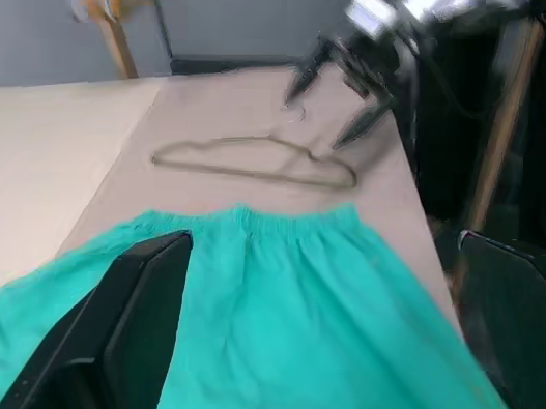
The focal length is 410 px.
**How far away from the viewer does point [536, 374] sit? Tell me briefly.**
About 7.3 centimetres.

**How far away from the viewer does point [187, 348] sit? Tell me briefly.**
About 29.8 centimetres.

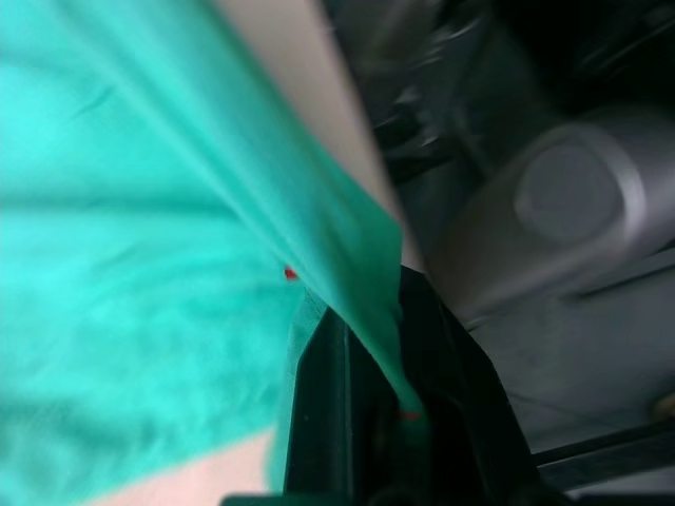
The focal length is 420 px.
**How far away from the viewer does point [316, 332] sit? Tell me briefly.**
About 6.7 centimetres.

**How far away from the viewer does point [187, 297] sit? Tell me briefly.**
About 12.8 centimetres.

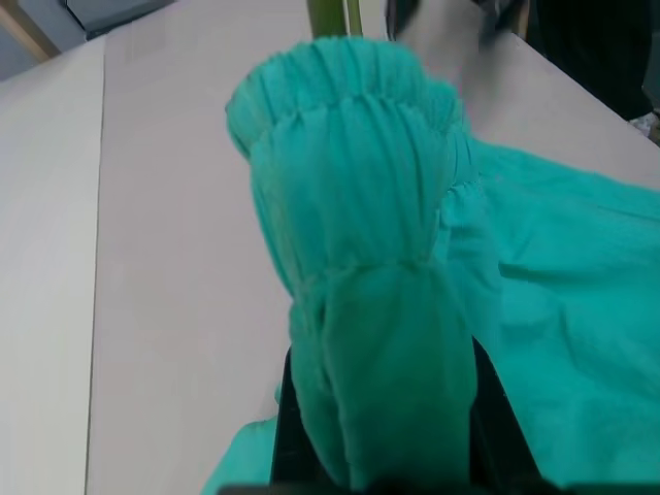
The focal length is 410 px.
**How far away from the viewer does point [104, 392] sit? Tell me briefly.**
About 24.3 centimetres.

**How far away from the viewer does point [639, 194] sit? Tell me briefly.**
About 18.7 centimetres.

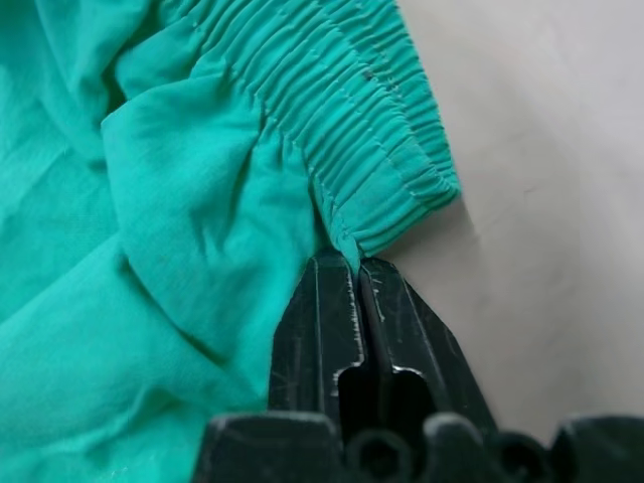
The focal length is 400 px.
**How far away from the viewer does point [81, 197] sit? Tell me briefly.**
About 11.0 centimetres.

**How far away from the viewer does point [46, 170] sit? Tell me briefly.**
About 11.1 centimetres.

